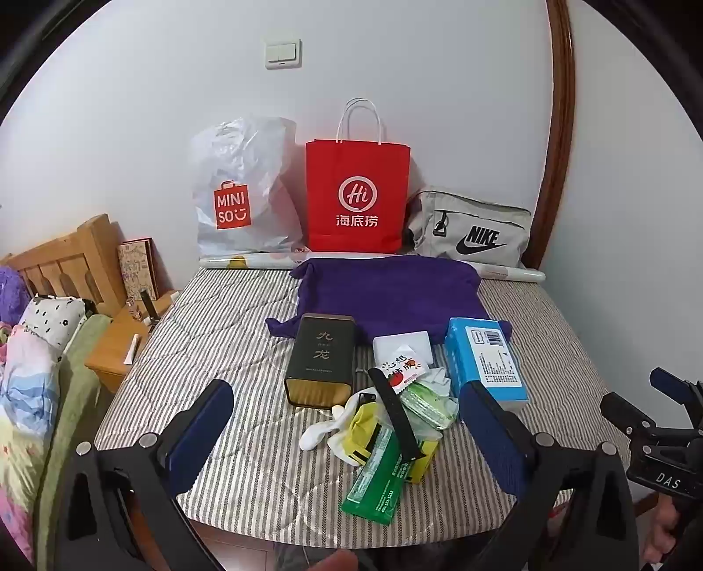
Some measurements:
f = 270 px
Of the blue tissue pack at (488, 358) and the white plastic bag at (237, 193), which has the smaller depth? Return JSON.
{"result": "blue tissue pack"}
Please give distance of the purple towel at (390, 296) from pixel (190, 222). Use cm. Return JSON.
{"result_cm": 62.8}
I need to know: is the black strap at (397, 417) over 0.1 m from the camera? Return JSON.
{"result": true}
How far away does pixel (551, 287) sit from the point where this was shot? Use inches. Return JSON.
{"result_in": 27.0}
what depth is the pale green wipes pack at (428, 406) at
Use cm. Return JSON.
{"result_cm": 29.6}
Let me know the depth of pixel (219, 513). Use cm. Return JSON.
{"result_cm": 20.6}
